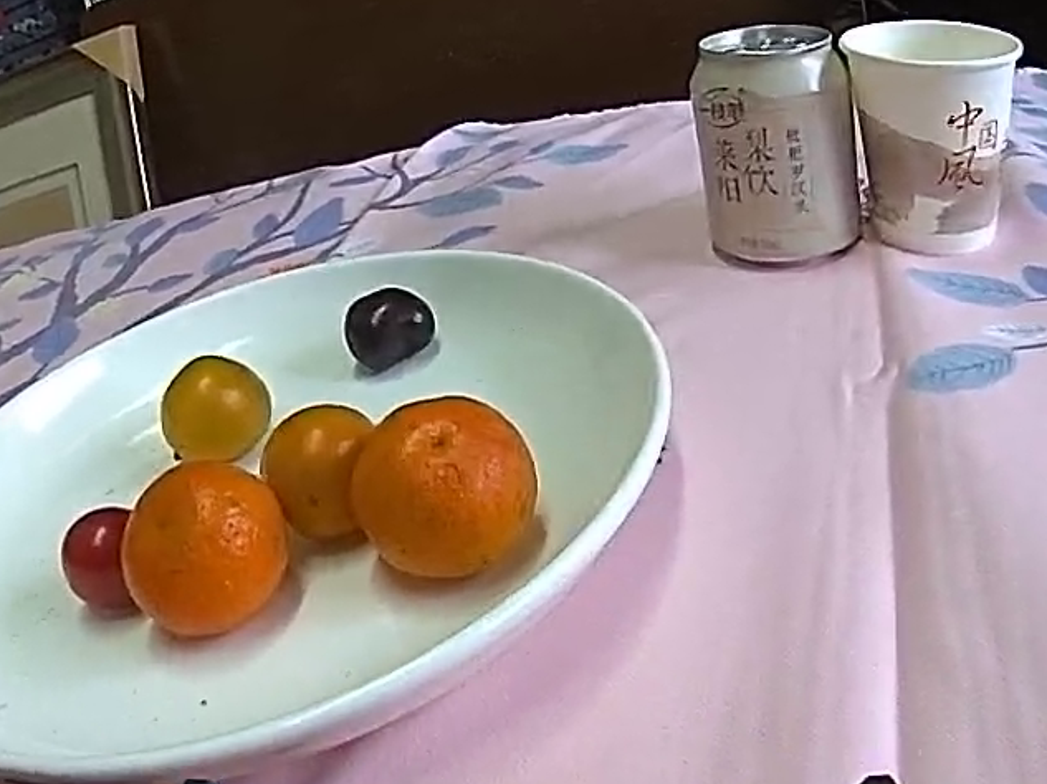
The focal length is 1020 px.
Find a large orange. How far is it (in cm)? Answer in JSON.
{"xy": [440, 473], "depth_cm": 24.6}
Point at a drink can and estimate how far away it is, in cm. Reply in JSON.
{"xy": [771, 86], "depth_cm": 35.2}
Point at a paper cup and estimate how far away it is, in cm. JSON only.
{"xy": [928, 86], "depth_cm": 32.8}
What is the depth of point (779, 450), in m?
0.297
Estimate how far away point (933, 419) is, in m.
0.286
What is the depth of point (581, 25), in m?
1.051
